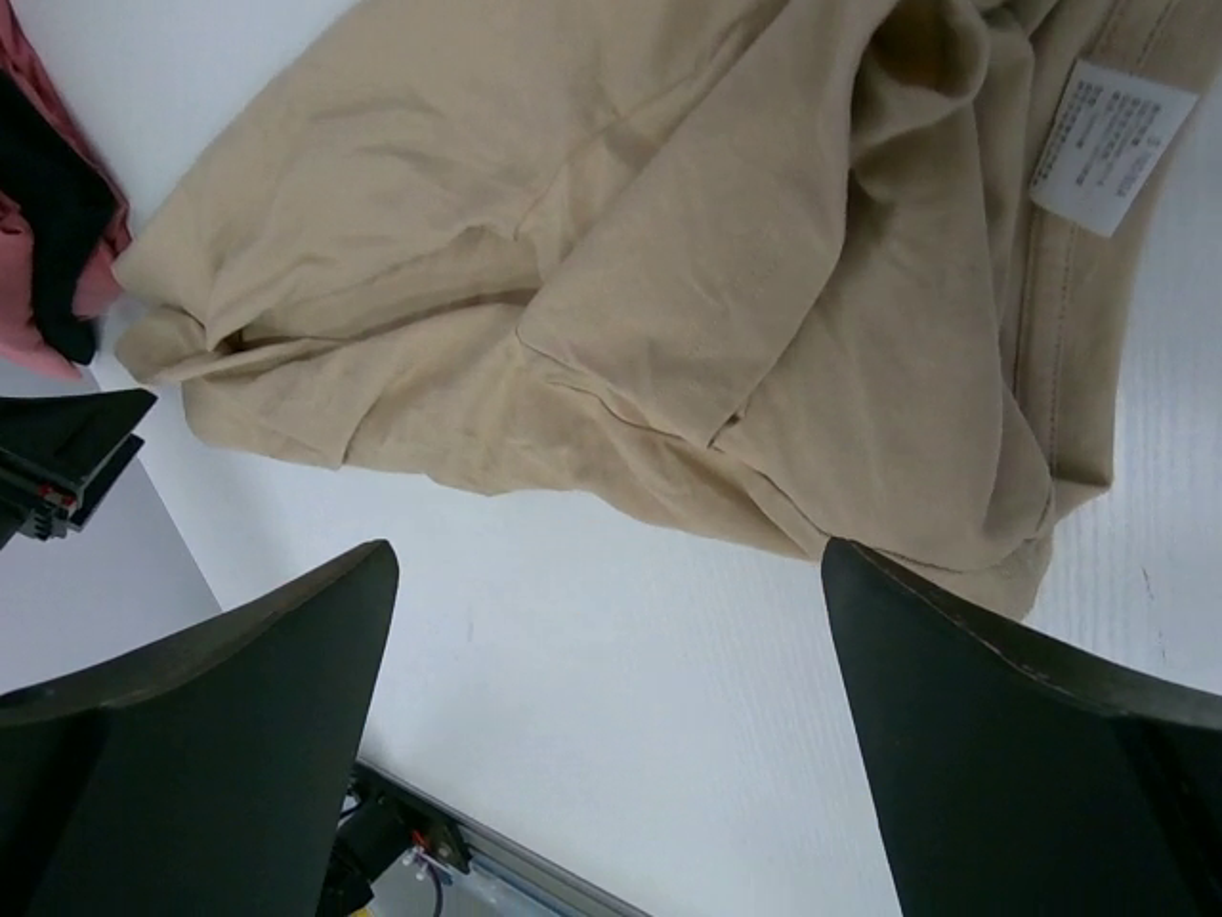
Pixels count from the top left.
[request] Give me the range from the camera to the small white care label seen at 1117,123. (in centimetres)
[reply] 16.8 cm
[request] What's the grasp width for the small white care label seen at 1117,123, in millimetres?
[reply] 24 mm
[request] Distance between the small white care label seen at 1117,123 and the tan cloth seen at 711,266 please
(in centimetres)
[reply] 10.2 cm
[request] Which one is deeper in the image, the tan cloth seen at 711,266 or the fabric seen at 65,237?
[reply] the fabric
